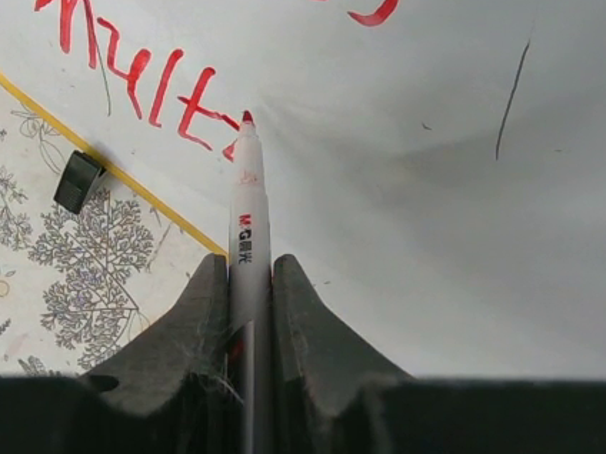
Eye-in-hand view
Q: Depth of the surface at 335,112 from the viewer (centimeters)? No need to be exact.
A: 19 centimeters.
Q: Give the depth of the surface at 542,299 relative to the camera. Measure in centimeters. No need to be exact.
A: 20 centimeters.
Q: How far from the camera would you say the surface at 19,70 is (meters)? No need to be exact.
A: 0.25 meters.
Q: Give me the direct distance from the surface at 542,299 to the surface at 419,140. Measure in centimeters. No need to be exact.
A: 6 centimeters.
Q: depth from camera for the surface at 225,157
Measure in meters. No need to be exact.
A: 0.22 meters.
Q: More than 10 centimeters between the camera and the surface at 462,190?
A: Yes.
